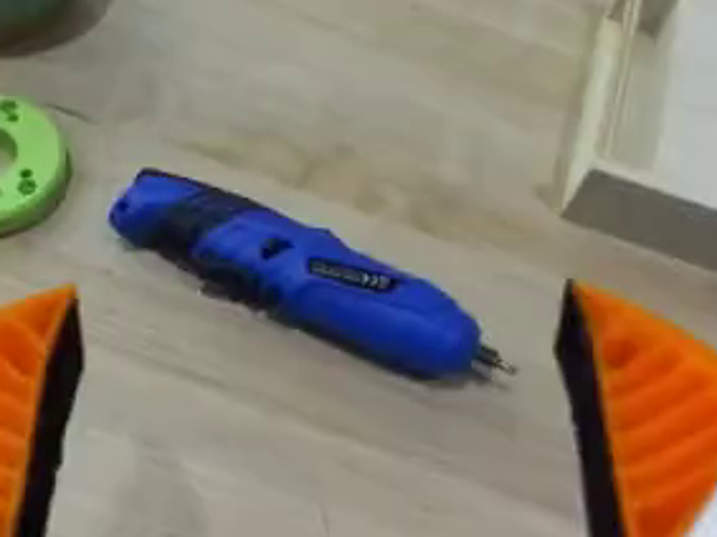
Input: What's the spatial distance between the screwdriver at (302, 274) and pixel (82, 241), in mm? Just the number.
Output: 129
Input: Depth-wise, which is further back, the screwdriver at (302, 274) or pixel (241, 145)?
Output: pixel (241, 145)
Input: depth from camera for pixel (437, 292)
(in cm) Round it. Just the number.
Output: 48
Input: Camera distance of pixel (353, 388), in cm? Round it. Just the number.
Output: 49
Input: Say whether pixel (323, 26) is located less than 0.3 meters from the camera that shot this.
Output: no
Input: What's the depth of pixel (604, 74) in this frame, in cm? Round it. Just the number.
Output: 62
